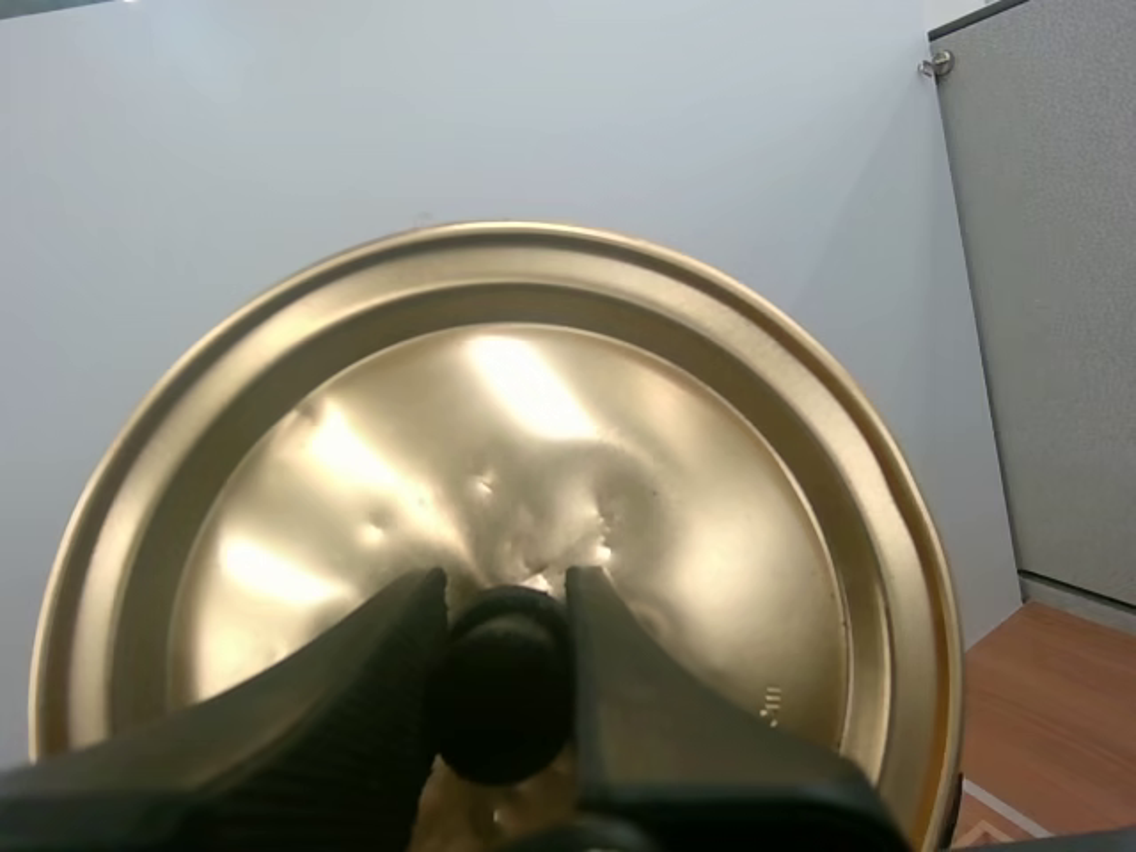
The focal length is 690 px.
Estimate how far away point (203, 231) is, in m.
0.404
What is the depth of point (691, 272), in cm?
13.5
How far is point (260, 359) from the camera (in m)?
0.135
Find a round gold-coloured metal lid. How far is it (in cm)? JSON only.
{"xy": [710, 446], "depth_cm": 14.1}
